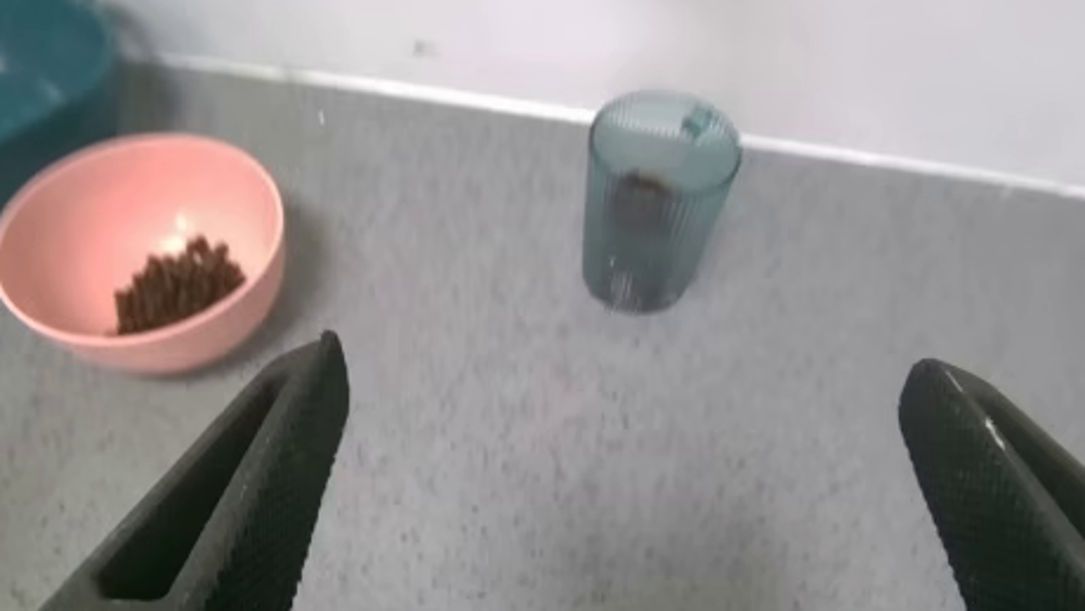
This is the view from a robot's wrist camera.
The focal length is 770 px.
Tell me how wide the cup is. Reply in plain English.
The span of the cup from edge to edge is 7.5 cm.
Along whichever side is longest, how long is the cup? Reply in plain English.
Taking its longest dimension, the cup measures about 12.6 cm.
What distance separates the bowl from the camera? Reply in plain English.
Judging by eye, the bowl is 43.1 cm from the camera.
